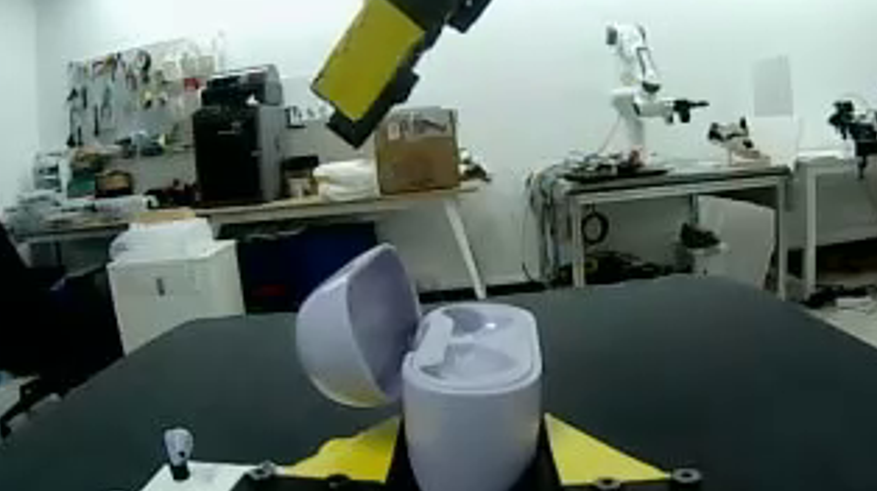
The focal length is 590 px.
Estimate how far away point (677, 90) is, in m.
3.074
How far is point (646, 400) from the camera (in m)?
0.380
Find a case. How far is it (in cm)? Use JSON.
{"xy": [467, 411], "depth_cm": 9.5}
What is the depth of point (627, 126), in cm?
287.6
